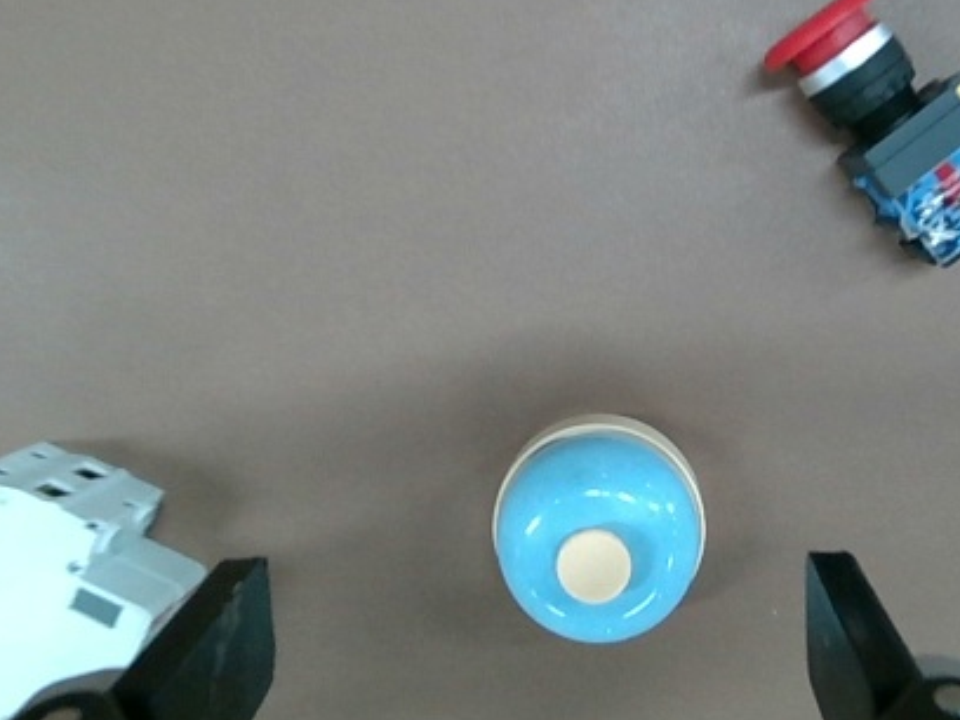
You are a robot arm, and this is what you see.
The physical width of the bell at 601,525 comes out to 6.0 cm.
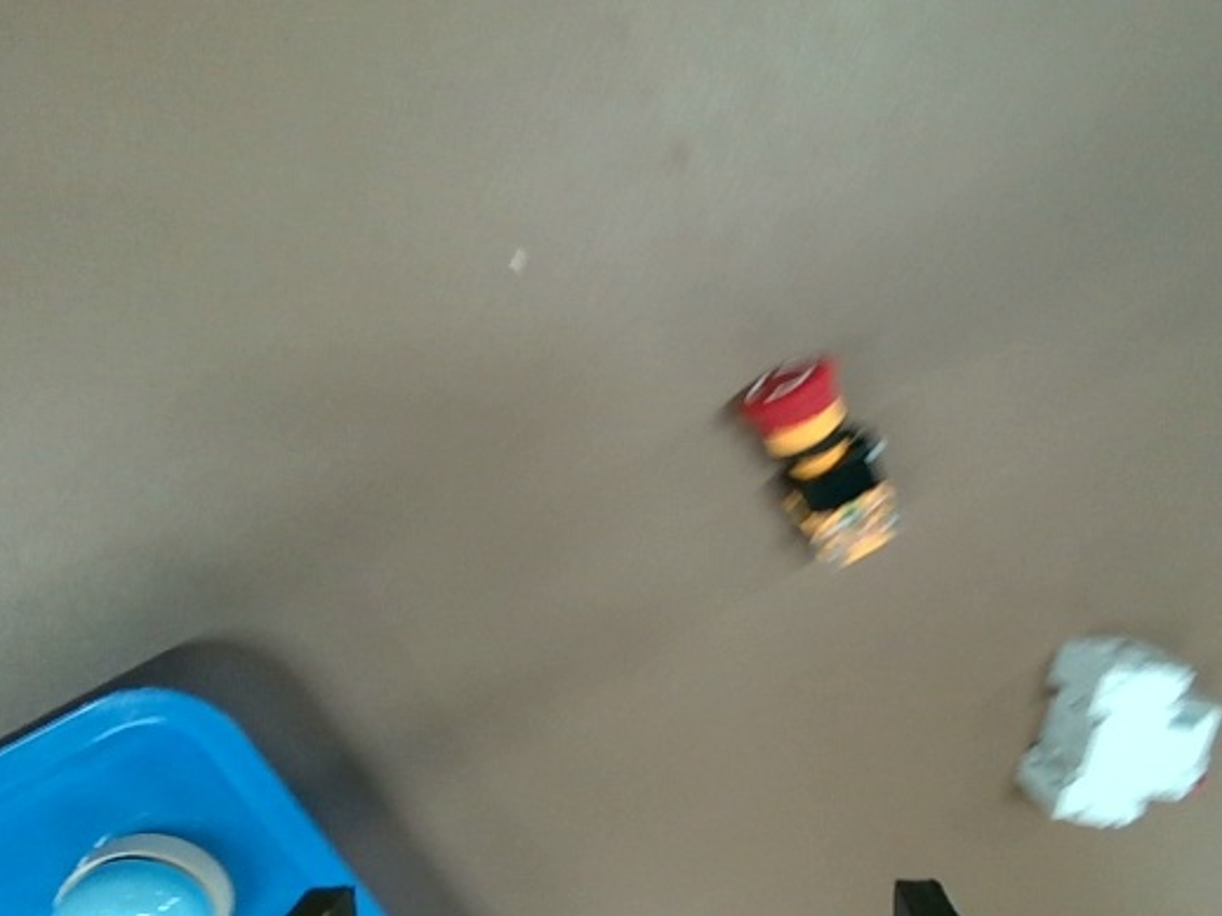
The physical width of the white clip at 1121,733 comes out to 7.6 cm.
